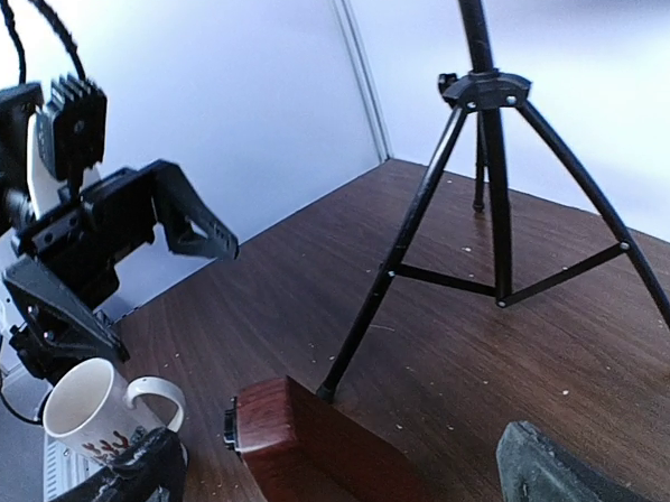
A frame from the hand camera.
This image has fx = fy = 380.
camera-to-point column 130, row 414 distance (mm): 280
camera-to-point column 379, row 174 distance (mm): 783
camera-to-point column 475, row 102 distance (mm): 256
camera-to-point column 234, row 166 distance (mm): 720
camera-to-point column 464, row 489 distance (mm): 255
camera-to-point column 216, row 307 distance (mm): 564
